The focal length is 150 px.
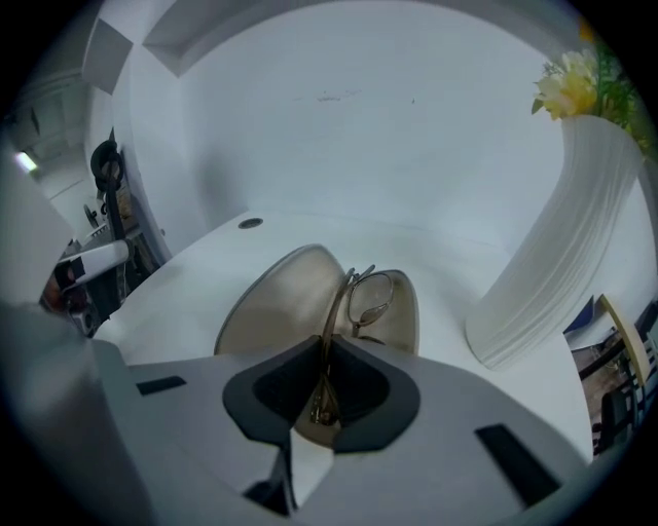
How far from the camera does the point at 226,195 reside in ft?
1.518

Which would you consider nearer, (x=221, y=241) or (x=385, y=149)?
(x=385, y=149)

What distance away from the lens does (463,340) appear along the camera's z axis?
0.139 metres

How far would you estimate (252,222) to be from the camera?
0.396 metres

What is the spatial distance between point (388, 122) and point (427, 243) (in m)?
0.277

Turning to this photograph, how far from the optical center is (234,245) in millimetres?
309

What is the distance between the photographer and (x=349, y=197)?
1.227 ft

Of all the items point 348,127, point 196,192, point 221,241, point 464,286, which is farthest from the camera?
point 196,192

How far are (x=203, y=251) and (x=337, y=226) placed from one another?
0.320 meters

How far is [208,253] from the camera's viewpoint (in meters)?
0.285

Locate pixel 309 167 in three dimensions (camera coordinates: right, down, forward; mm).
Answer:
(-49, -228, 353)

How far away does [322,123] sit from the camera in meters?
0.285

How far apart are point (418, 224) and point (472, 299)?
233 mm

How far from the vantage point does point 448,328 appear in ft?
0.511

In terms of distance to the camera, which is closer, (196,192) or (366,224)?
(366,224)

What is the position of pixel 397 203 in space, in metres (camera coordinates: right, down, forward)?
(0.165, -0.134, 0.349)

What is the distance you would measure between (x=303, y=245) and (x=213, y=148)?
46.9 centimetres
